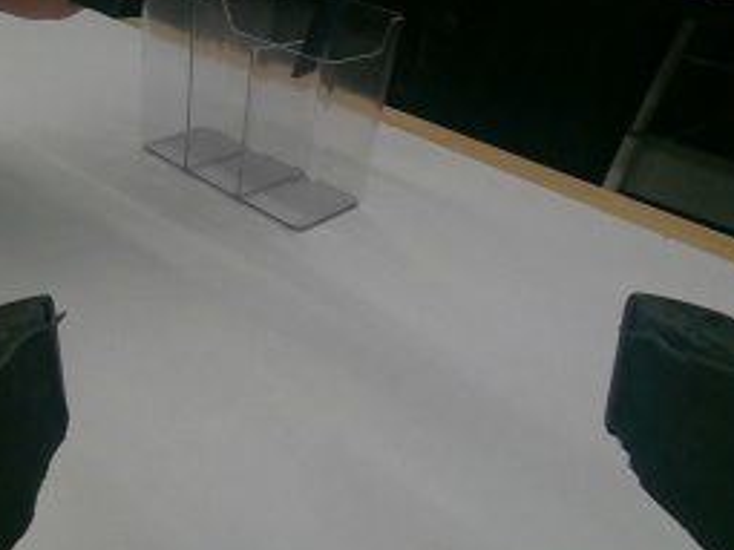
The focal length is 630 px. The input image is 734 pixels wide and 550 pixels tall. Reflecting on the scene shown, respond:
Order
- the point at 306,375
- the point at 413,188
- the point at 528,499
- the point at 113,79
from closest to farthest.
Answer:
the point at 528,499, the point at 306,375, the point at 413,188, the point at 113,79

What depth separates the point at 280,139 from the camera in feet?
0.98

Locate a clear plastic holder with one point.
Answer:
(266, 96)

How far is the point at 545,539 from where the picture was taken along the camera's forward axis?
19.5 cm

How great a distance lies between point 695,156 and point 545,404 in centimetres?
157.6

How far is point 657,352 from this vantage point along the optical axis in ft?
0.29

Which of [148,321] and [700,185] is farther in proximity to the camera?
[700,185]

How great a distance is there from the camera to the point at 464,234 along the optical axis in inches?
13.98

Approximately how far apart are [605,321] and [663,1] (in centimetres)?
89.8

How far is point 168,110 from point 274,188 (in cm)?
8.3

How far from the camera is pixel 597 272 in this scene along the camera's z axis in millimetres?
350

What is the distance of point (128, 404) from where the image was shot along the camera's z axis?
197mm

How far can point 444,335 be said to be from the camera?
10.69 inches

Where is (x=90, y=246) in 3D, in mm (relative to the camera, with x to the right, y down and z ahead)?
(-124, -13, 266)

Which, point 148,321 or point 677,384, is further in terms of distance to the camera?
point 148,321

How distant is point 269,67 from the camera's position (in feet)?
0.94

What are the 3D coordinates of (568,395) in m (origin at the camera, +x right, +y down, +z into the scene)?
(0.077, 0.047, 0.256)

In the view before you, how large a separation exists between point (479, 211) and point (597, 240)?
0.226 feet
